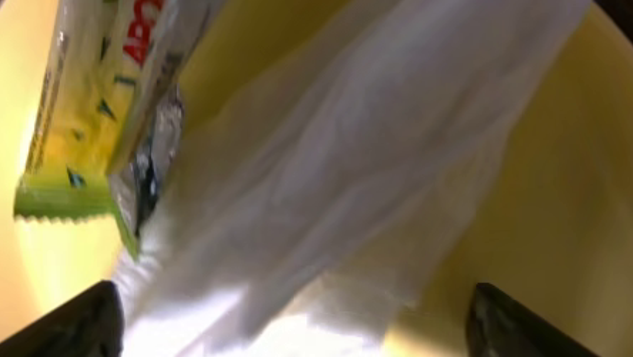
Estimate the real-world distance between the surface at (66, 0) and the surface at (545, 117). In centimeters, please. Roughly is fine. Return JSON.
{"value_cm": 10}
please estimate depth for the surface at (548, 326)
In centimeters, please. Roughly is fine. Return JSON.
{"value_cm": 8}
Compare the depth of the surface at (66, 0) and the surface at (394, 304). Which is farther? Return JSON.
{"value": "surface at (394, 304)"}
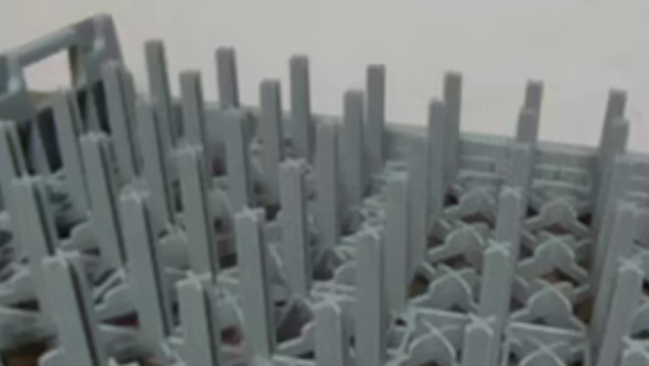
Estimate the real-world distance between the surface at (94, 67) and the surface at (366, 53). In centimeters, please. Roughly is fine. Return JSON.
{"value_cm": 20}
please estimate depth for the surface at (341, 37)
In centimeters, please. Roughly is fine. Return JSON.
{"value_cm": 62}
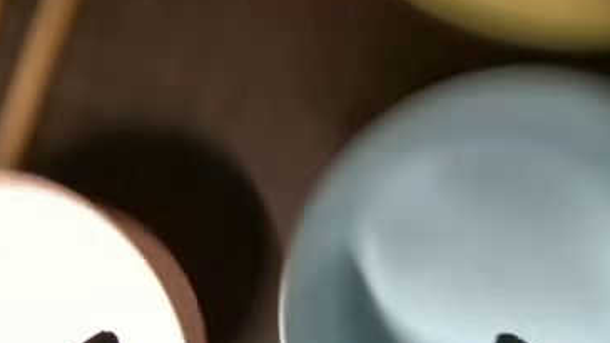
Estimate the real-world distance between the surface at (562, 268) and the surface at (396, 37). In centimeters, please. Roughly is fine. Return JSON.
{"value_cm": 9}
please estimate depth for the surface at (241, 335)
In centimeters, please. Roughly is fine. Return JSON.
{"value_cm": 19}
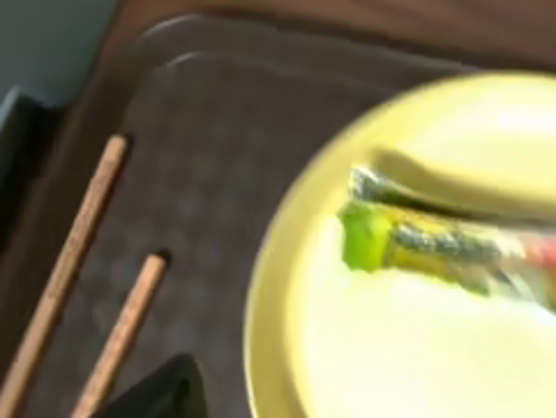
Estimate the real-world distance between the surface at (317, 308) and the surface at (3, 377). In centimeters, please. Roughly is fine. Return JSON.
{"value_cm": 14}
please estimate depth for the surface at (86, 95)
In centimeters, please. Roughly is fine. Return JSON.
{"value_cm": 36}
